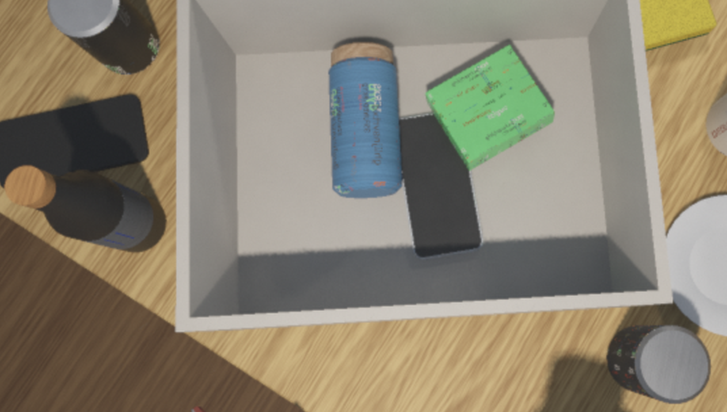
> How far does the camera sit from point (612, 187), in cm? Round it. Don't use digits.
Seventy-seven centimetres.
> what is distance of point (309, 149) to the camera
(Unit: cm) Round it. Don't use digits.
Eighty-four centimetres.
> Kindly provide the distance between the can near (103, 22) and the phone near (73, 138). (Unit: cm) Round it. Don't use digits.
Sixteen centimetres.
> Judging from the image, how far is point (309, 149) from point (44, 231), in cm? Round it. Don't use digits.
Twenty-eight centimetres.
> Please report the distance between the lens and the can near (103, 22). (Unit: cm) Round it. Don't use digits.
Seventy-six centimetres.
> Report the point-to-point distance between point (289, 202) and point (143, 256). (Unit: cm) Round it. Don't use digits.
Sixteen centimetres.
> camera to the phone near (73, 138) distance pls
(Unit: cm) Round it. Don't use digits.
Eighty-six centimetres.
